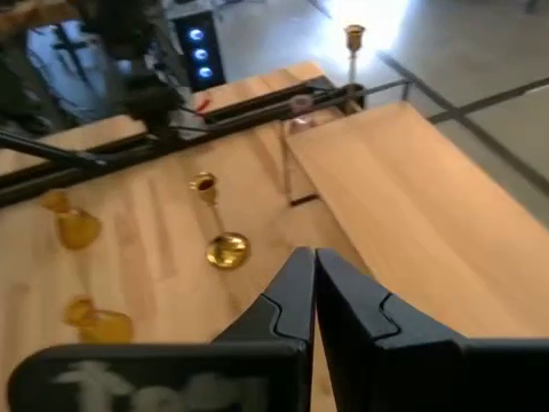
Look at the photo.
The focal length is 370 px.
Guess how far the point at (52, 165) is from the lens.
72.4 centimetres
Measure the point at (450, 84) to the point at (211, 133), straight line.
202.3 centimetres
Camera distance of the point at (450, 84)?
225.8 centimetres
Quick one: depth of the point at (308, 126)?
76.2 centimetres
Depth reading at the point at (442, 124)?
202.5 centimetres
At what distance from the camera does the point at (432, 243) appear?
39.1 centimetres
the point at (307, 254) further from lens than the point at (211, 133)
No
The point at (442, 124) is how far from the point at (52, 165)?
191.7 centimetres
